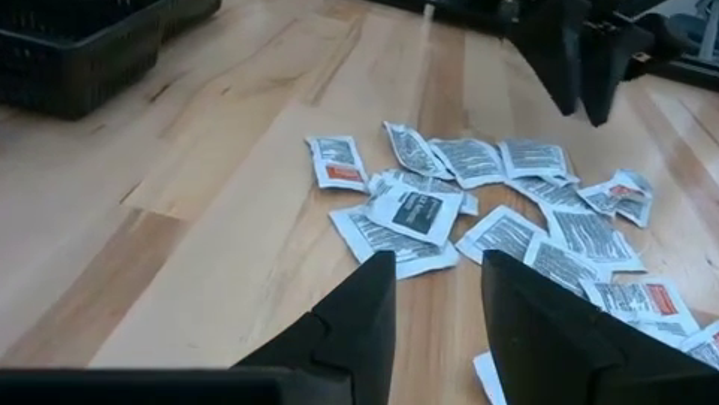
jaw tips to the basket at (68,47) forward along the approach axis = 15.6 centimetres
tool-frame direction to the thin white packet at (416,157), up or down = down
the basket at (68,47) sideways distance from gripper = left by 17.8 centimetres
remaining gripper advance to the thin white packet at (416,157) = 21.6 centimetres
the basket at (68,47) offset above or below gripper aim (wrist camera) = up by 4.1 centimetres
